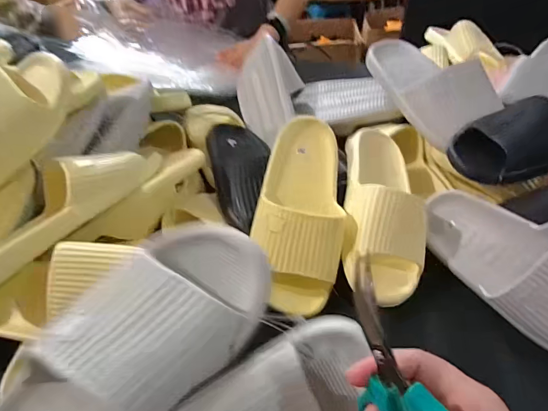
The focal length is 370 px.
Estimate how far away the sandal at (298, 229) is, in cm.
43.0
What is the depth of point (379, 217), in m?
0.410
